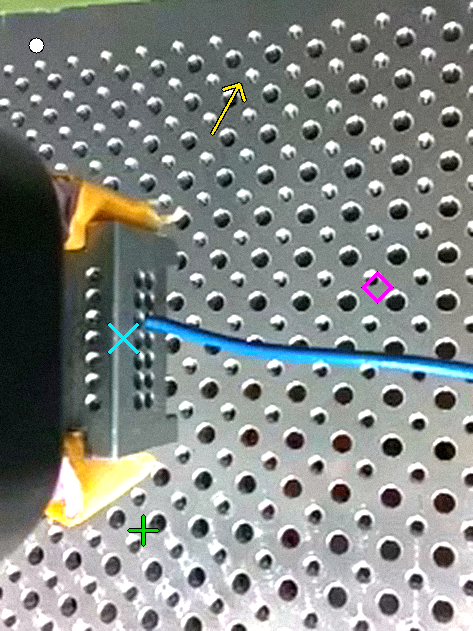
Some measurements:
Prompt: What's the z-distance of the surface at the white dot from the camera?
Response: 36.4 centimeters

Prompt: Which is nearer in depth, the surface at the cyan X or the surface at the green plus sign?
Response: The surface at the cyan X

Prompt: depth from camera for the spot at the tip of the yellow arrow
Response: 32.1 centimeters

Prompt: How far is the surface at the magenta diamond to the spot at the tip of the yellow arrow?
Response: 12.2 centimeters

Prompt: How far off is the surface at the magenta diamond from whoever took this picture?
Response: 28.2 centimeters

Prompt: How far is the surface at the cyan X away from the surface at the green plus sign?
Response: 20.2 centimeters

